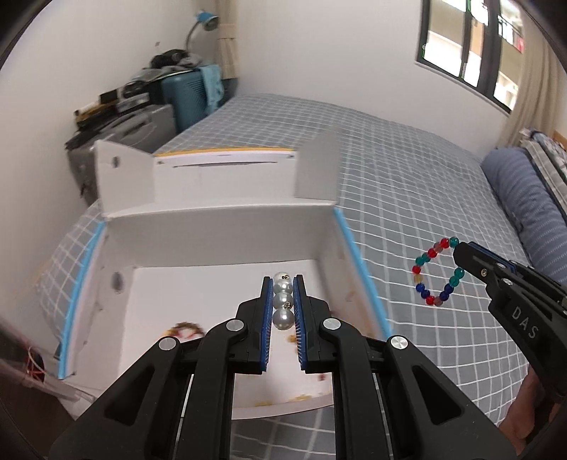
Query: Report the depth value at the surface at <356, 299>.
Result: The depth is 23.2 cm.
Query: Which is closer to the camera if you compare the surface at <310, 271> and the surface at <432, 184>?
Result: The surface at <310, 271> sits closer.
Query: Do you think the surface at <155, 128> or the surface at <335, 121> is closer to the camera?
Result: Pretty sure it's the surface at <155, 128>.
Query: What distance is the surface at <396, 62> from the camera at?
Result: The camera is 74.5 cm from the surface at <396, 62>.
Query: Depth estimate for the surface at <190, 348>, please.
Result: I'd estimate 6.6 cm.
Query: What is the direct line distance between the surface at <155, 128> and the surface at <432, 184>?
Result: Best guess: 107.9 cm.
